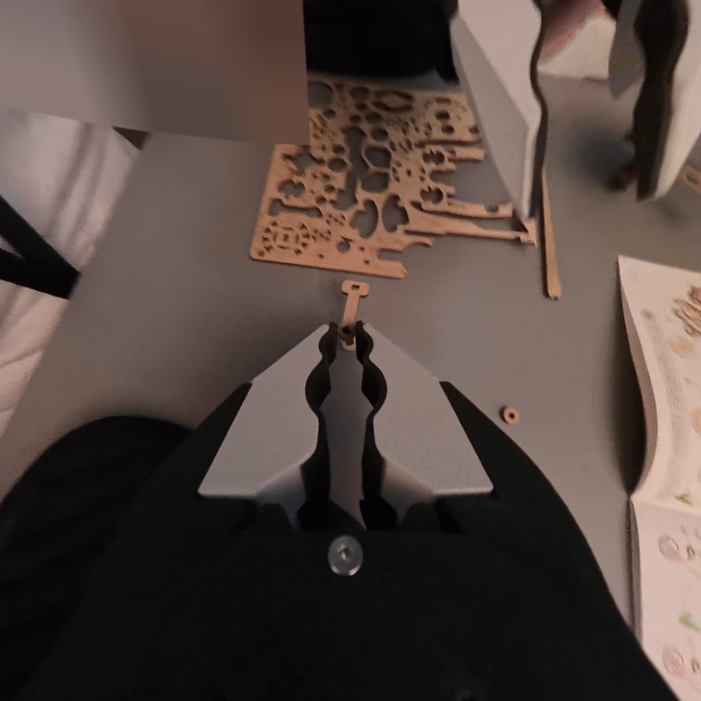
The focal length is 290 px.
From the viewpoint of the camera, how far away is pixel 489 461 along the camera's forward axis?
0.070 metres

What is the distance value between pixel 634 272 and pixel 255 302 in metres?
0.247

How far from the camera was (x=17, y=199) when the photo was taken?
16.5cm

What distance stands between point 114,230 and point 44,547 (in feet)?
0.570

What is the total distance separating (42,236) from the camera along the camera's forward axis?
0.581ft

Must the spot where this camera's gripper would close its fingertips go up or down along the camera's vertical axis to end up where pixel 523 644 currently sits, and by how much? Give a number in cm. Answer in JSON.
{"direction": "down", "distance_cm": 5.4}

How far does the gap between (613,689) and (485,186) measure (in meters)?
0.244

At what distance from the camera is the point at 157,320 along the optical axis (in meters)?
0.173

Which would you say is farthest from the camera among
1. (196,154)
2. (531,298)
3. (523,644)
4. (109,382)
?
(196,154)

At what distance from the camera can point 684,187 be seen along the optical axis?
217mm

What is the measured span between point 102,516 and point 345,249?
184mm

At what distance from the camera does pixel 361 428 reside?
0.529ft

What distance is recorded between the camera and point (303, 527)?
13.8cm

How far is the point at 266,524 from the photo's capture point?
0.058m

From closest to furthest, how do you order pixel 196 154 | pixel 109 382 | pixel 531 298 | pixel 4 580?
pixel 4 580 < pixel 109 382 < pixel 531 298 < pixel 196 154

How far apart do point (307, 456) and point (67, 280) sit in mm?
211

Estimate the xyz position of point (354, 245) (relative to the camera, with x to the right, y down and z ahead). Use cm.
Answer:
(0.2, -6.7, 19.0)

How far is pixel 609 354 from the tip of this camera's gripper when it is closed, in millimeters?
161

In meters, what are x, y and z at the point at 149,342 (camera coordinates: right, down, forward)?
(-0.115, -0.005, 0.169)

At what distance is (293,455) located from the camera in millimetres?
72

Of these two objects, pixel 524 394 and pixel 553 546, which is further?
pixel 524 394

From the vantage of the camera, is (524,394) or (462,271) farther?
(462,271)

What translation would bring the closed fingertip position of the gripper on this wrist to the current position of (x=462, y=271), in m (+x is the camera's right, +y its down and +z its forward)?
(0.074, -0.038, 0.038)

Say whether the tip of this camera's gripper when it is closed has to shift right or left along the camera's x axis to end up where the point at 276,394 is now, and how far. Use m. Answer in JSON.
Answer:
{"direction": "left", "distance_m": 0.021}

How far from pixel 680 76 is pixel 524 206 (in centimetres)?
4.1

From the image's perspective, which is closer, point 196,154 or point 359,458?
point 359,458

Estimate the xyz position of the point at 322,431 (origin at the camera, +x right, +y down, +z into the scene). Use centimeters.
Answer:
(-0.7, 2.2, 7.9)
